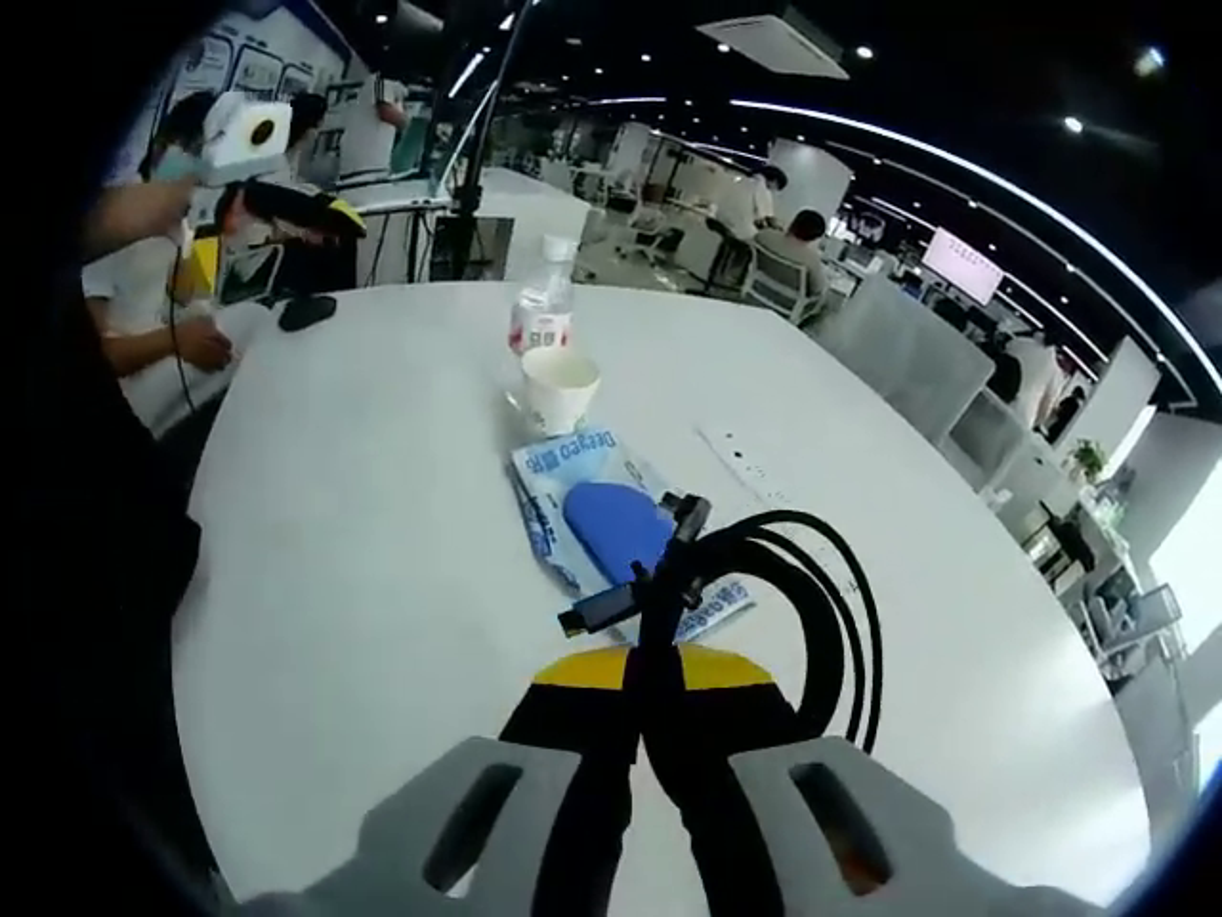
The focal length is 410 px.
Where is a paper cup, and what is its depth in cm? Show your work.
Position in the image: (575, 381)
Edges: (523, 393), (596, 388)
Apparent size = √((596 - 523)² + (393 - 388)²) = 73 px
Real size ≈ 6.3 cm
Distance = focal length × real size / apparent size = 410 × 6.3 / 73 = 35.4 cm
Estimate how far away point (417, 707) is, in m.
0.188
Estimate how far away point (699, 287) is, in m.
4.117
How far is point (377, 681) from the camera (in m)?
0.188
